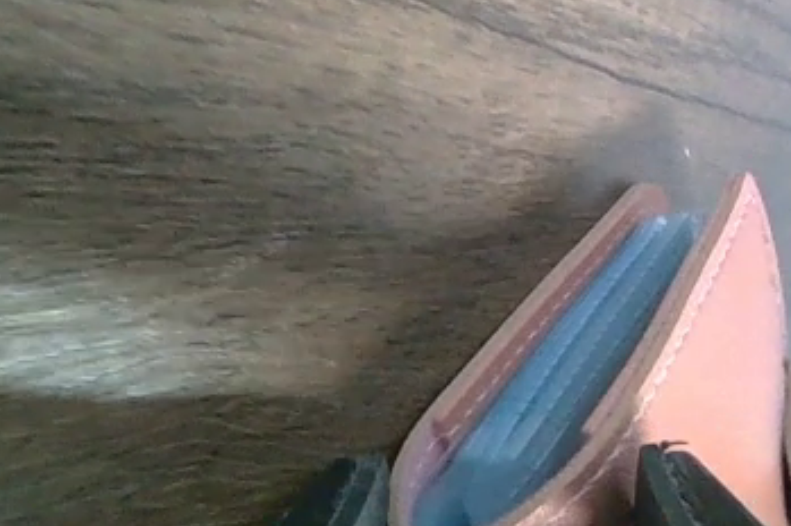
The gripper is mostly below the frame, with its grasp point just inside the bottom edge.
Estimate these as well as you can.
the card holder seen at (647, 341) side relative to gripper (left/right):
Right.
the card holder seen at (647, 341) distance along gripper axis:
15 millimeters.
